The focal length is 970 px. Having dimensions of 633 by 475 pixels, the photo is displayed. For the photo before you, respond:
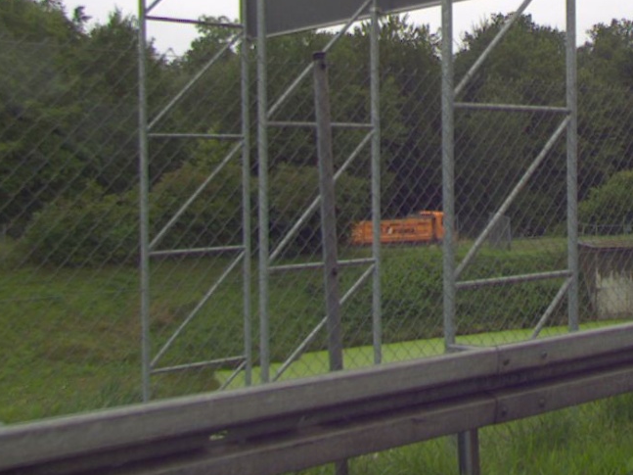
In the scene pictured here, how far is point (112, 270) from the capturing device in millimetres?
42469

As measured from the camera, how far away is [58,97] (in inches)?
2278

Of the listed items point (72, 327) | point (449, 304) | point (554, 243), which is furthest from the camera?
point (554, 243)

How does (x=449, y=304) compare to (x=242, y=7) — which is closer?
(x=242, y=7)

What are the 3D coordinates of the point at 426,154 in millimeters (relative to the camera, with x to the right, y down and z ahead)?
(8921, -6476, 78063)

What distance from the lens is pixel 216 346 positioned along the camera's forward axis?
39359 millimetres

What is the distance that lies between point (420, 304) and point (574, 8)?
128ft

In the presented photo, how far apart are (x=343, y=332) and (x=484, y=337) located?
244 inches

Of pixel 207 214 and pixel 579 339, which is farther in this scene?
pixel 207 214

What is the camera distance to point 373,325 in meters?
43.0

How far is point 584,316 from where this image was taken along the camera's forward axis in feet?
150

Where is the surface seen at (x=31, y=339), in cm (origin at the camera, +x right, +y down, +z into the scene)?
(-1008, 346, 3742)

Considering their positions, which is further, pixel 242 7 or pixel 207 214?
pixel 207 214

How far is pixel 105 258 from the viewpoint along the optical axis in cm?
4327

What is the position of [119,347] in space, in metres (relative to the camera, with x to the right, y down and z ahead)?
(-7.11, 3.86, 38.08)

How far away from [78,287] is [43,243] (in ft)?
8.04

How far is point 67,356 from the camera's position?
37202 mm

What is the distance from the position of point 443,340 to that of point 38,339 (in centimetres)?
1617

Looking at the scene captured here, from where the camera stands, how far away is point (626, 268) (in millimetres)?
46162

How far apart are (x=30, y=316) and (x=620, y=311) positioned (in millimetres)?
26453

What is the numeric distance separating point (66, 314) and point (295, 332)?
8.96m

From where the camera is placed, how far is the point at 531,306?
45180 millimetres

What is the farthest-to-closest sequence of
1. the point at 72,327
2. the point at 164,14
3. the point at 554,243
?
the point at 554,243 > the point at 72,327 > the point at 164,14
